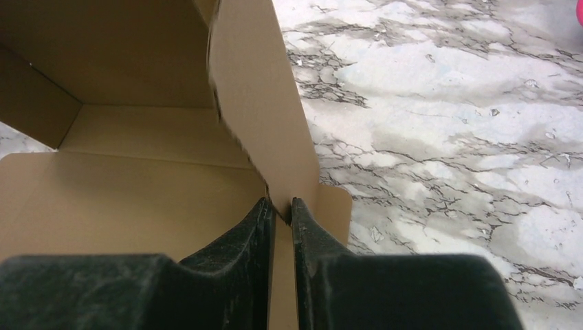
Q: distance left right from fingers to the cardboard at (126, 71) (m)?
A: Should be 0.129 m to the left.
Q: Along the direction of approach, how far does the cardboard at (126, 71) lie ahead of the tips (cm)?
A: 13.2 cm ahead.
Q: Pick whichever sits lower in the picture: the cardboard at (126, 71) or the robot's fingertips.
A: The robot's fingertips are lower in the picture.
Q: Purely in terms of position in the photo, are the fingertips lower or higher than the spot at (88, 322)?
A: The fingertips are higher in the photo.
